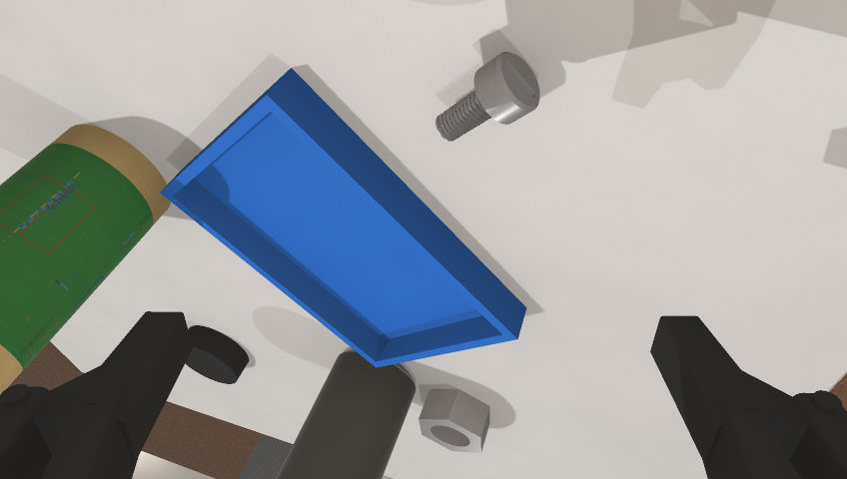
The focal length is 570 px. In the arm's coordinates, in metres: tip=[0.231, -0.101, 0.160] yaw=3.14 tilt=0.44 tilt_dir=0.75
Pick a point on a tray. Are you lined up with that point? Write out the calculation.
Tray: at (341, 234)
Going straight down, the gripper lands at: (511, 114)
Error right in the image ≈ -0.069 m
Error up in the image ≈ -0.083 m
Image right, in the arm's axes = (cos(yaw), sin(yaw)) = (cos(3.14), sin(3.14)) = (-1.000, 0.002)
Image up, in the arm's axes = (-sin(yaw), cos(yaw)) = (-0.002, -1.000)
Move = error right · image right + error up · image up = -0.069 · (-1.000, 0.002) + (-0.083) · (-0.002, -1.000) = (0.069, 0.083) m
Goal = tip + move = (0.231, -0.101) + (0.069, 0.083) = (0.300, -0.018) m
Length of the move = √(0.069² + 0.083²) = 0.108 m
Lined up (within 0.02 m)? 0.108 ≥ 0.02, so no
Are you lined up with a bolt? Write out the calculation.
Bolt: at (494, 97)
Going straight down, the gripper lands at: (511, 114)
Error right in the image ≈ -0.003 m
Error up in the image ≈ 0.018 m
Image right, in the arm's axes = (cos(yaw), sin(yaw)) = (cos(3.14), sin(3.14)) = (-1.000, 0.002)
Image up, in the arm's axes = (-sin(yaw), cos(yaw)) = (-0.002, -1.000)
Move = error right · image right + error up · image up = -0.003 · (-1.000, 0.002) + 0.018 · (-0.002, -1.000) = (0.003, -0.018) m
Goal = tip + move = (0.231, -0.101) + (0.003, -0.018) = (0.234, -0.119) m
Length of the move = √(0.003² + (-0.018)²) = 0.018 m
Lined up (within 0.02 m)? 0.018 < 0.02, so yes
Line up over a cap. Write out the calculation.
Cap: at (216, 355)
Going straight down, the gripper lands at: (511, 114)
Error right in the image ≈ -0.174 m
Error up in the image ≈ -0.235 m
Image right, in the arm's axes = (cos(yaw), sin(yaw)) = (cos(3.14), sin(3.14)) = (-1.000, 0.002)
Image up, in the arm's axes = (-sin(yaw), cos(yaw)) = (-0.002, -1.000)
Move = error right · image right + error up · image up = -0.174 · (-1.000, 0.002) + (-0.235) · (-0.002, -1.000) = (0.174, 0.235) m
Goal = tip + move = (0.231, -0.101) + (0.174, 0.235) = (0.405, 0.134) m
Length of the move = √(0.174² + 0.235²) = 0.292 m
Lined up to begin with (within 0.02 m)? 0.292 ≥ 0.02, so no
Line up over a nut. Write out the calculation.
Nut: at (455, 416)
Going straight down, the gripper lands at: (511, 114)
Error right in the image ≈ -0.004 m
Error up in the image ≈ -0.203 m
Image right, in the arm's axes = (cos(yaw), sin(yaw)) = (cos(3.14), sin(3.14)) = (-1.000, 0.002)
Image up, in the arm's axes = (-sin(yaw), cos(yaw)) = (-0.002, -1.000)
Move = error right · image right + error up · image up = -0.004 · (-1.000, 0.002) + (-0.203) · (-0.002, -1.000) = (0.004, 0.203) m
Goal = tip + move = (0.231, -0.101) + (0.004, 0.203) = (0.235, 0.102) m
Length of the move = √(0.004² + 0.203²) = 0.203 m
Lined up to begin with (within 0.02 m)? 0.203 ≥ 0.02, so no
